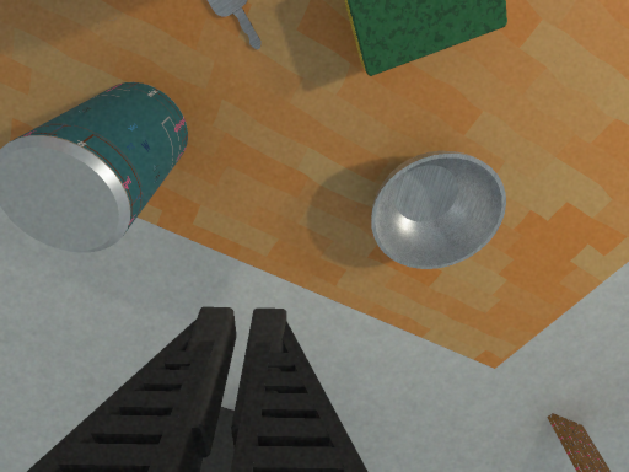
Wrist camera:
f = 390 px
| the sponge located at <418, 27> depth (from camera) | 23 cm. |
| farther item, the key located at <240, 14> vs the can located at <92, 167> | The key. |
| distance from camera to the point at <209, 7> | 25 cm. |
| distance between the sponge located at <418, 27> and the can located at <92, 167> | 19 cm. |
